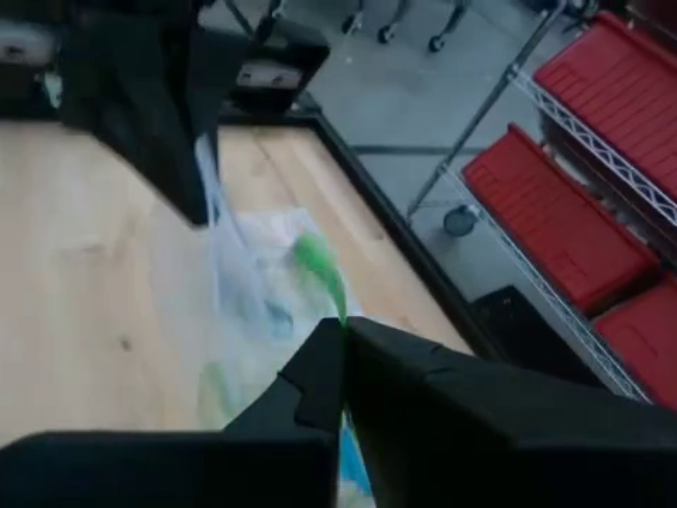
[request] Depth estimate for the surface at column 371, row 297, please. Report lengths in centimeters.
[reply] The camera is 47.2 centimeters from the surface at column 371, row 297.
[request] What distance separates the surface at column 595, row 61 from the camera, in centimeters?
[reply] The surface at column 595, row 61 sits about 119.2 centimeters away.
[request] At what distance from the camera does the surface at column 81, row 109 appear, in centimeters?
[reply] 17.7 centimeters.
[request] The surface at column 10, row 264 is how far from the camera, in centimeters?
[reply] Around 32.6 centimeters.
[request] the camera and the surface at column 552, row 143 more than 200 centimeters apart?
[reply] Nope
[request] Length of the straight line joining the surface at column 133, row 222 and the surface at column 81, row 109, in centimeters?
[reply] roughly 24.4 centimeters
